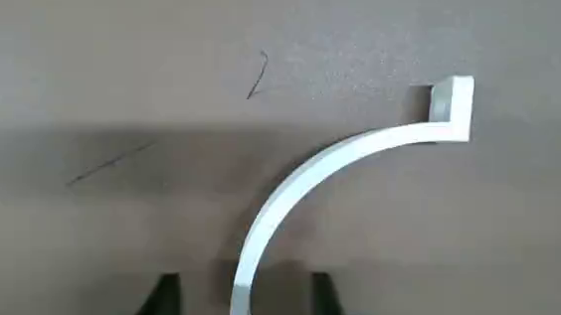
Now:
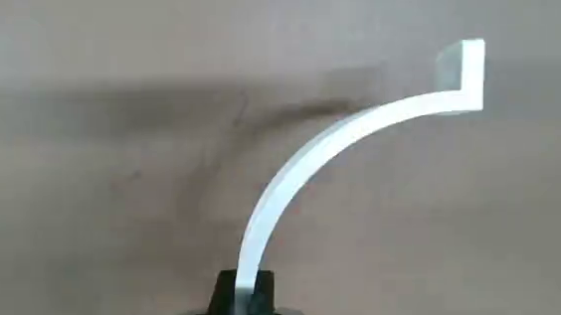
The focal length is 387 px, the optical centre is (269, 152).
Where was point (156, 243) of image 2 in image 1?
[122, 273]
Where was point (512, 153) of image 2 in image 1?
out of view
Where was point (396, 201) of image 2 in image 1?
[483, 214]
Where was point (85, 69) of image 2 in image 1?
[31, 5]
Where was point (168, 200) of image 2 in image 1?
[143, 205]
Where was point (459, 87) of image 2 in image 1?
moved
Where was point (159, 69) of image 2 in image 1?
[140, 8]
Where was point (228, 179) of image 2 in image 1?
[234, 175]
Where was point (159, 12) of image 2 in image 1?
out of view
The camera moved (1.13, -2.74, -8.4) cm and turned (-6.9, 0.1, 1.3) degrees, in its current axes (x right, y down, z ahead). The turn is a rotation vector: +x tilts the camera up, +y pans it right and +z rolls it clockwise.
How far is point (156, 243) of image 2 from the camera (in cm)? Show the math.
In image 1: (122, 273)
Lens distortion: small
Without the rotation = (122, 273) rotated by (6.9, -0.1, -1.3) degrees = (128, 227)
Disparity in x = 128 − 156 = -28 px
Pixels from centre = 128 − 269 = -141 px
Depth = (focal length × move right − pixels from centre × move ahead) ÷ disparity = (387 × 1.13 − (-141) × (-8.4)) ÷ (-28) = (437.31 − 1184.4) ÷ (-28) = -747.09 ÷ (-28) = 26.7 cm
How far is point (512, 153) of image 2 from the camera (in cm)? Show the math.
In image 1: out of view, so can't triangulate
Depth ≈ 25.1 cm
